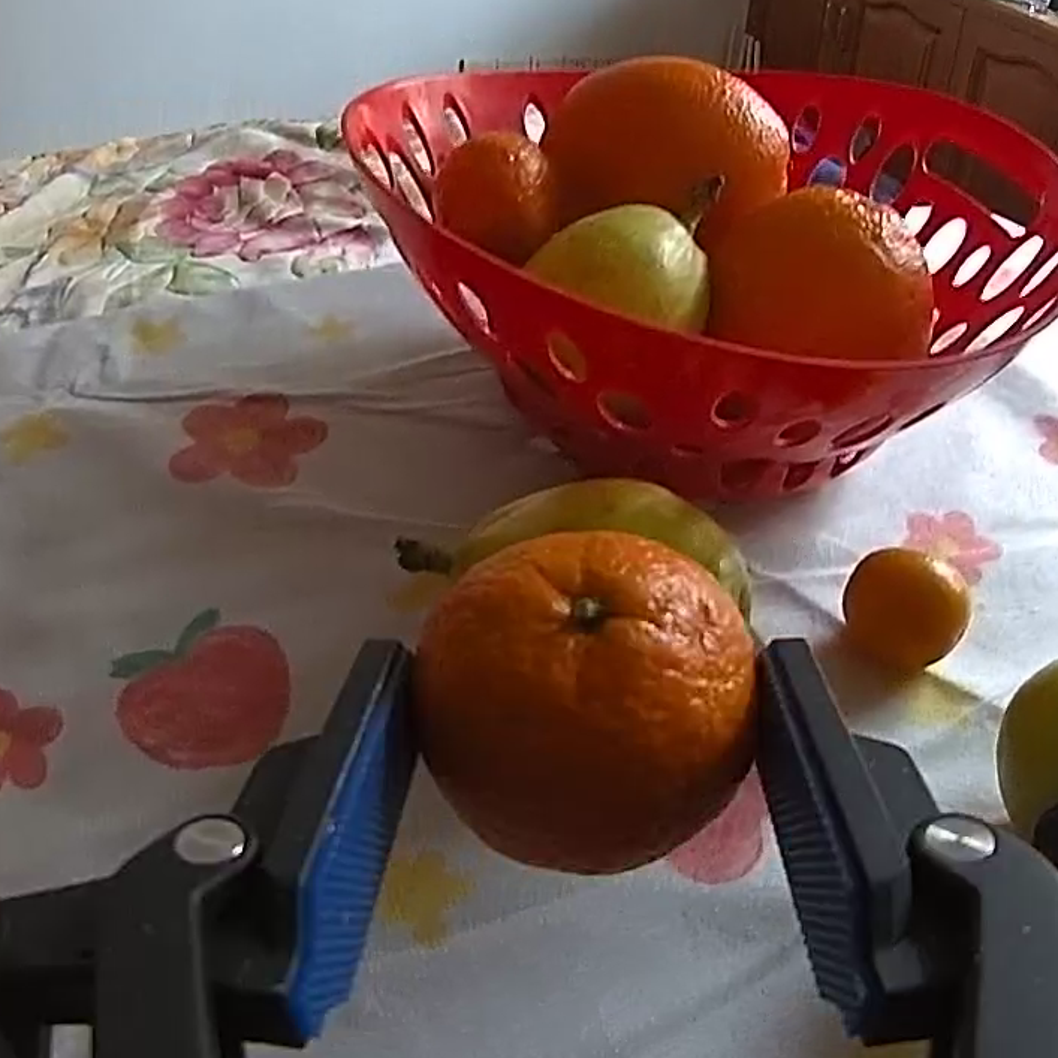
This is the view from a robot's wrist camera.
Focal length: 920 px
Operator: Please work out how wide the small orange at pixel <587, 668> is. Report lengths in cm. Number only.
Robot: 4
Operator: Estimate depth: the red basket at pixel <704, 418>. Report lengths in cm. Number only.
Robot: 23
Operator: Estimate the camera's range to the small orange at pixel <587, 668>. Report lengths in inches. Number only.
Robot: 4
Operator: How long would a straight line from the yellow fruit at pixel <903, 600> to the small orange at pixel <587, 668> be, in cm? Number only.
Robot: 16
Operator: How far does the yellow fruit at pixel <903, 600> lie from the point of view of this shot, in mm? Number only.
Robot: 231
